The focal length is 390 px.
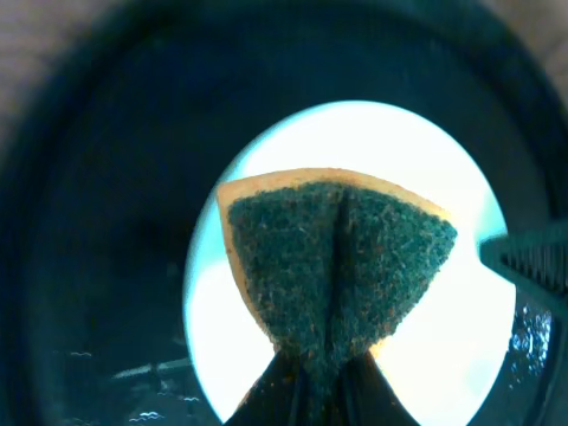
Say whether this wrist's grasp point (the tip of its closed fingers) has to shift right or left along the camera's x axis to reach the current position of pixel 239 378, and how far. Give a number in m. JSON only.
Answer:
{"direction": "left", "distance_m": 0.028}

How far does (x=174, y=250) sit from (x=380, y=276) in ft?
0.397

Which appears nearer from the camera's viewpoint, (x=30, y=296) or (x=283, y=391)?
(x=283, y=391)

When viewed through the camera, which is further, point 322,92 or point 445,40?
point 445,40

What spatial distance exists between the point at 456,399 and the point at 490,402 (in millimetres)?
35

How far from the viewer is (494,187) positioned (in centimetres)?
24.7

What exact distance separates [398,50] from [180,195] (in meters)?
0.155

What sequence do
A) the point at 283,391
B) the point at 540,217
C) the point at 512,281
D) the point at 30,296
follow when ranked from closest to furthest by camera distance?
the point at 283,391, the point at 30,296, the point at 512,281, the point at 540,217

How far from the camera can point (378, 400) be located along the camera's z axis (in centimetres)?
5.9

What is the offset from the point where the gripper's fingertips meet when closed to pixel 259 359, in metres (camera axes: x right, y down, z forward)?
(-0.020, 0.035, 0.088)

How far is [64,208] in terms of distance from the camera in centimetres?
16.6

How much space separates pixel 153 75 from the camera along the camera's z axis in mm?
180

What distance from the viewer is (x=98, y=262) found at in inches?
6.61

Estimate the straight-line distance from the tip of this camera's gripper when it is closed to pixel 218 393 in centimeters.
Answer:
10.0

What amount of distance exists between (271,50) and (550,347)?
271 millimetres

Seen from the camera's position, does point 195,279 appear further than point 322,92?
No

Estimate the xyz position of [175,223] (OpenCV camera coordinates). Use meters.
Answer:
(-0.048, 0.005, 0.179)

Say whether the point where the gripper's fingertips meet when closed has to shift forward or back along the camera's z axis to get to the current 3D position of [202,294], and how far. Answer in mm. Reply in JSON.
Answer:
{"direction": "forward", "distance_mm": 79}

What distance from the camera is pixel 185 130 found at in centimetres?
18.3

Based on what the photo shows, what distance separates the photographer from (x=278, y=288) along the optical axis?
3.11 inches

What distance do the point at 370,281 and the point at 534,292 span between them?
0.525 feet

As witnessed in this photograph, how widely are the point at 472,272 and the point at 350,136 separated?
11.4cm

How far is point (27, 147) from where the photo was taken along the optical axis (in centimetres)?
16.6

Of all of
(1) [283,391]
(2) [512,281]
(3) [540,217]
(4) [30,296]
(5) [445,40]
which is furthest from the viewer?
(3) [540,217]

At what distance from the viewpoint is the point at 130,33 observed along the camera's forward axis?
0.583 ft

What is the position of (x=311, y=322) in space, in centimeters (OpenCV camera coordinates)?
(0.6, 2.2, 7.7)

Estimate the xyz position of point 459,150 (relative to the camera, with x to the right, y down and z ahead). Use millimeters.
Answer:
(106, -37, 222)
